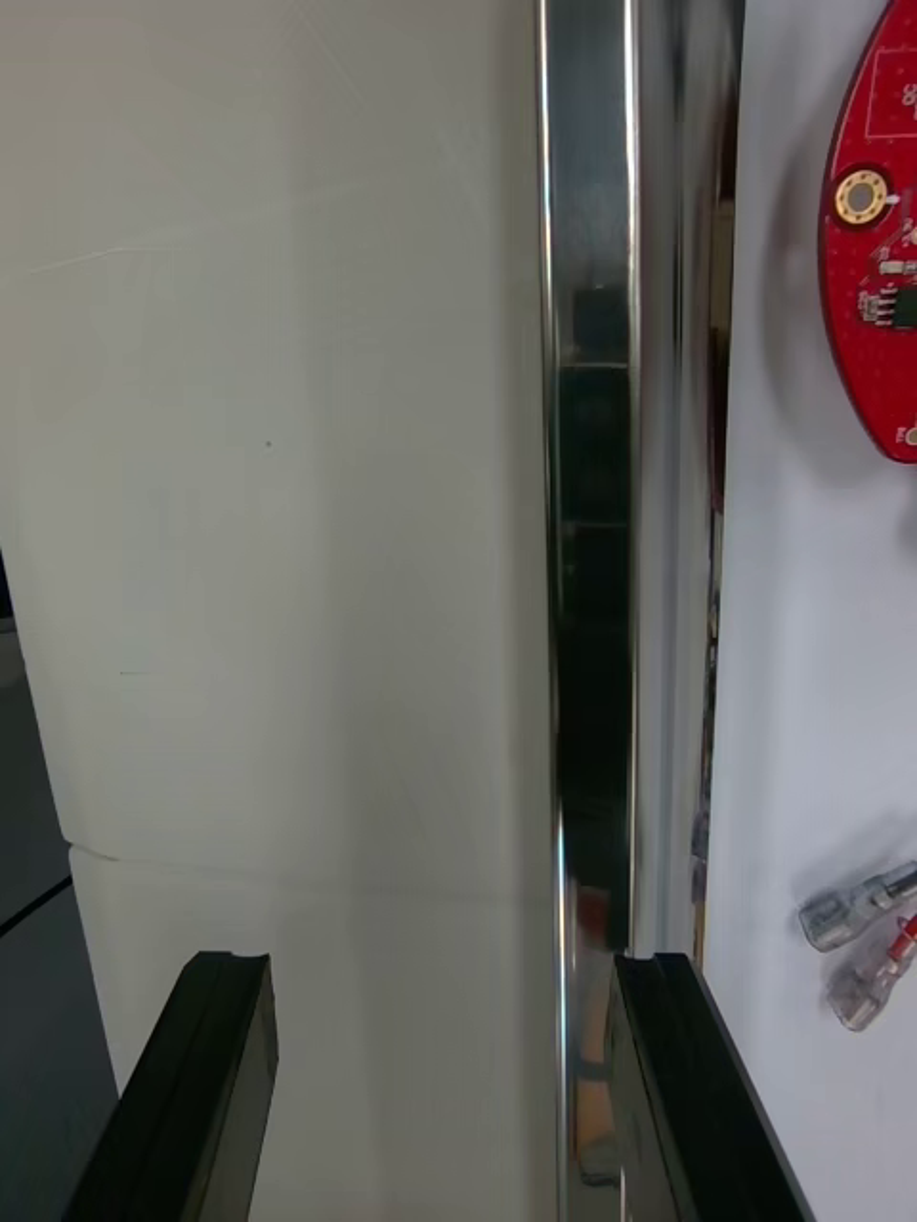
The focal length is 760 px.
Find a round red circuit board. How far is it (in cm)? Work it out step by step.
Position in the image: (868, 226)
Opposite edges: (868, 46), (868, 430)
Apparent size = 430 - 46 = 384 px
Actual size ≈ 4.5 cm
Distance = focal length * actual size / apparent size = 760 * 4.5 / 384 = 8.9 cm
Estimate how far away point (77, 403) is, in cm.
14.2
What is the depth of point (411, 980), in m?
0.16
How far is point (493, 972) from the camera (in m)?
0.15
